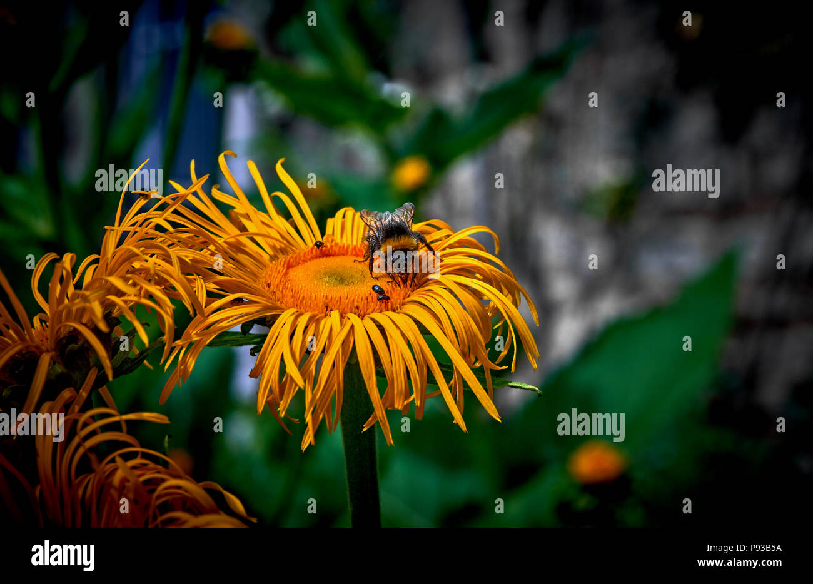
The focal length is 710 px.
The bumblebee located at (391, 232) is approximately 13 mm in width.
distance from the bumblebee located at (391, 232) to the green flower stem located at (359, 451) is roughly 50 mm
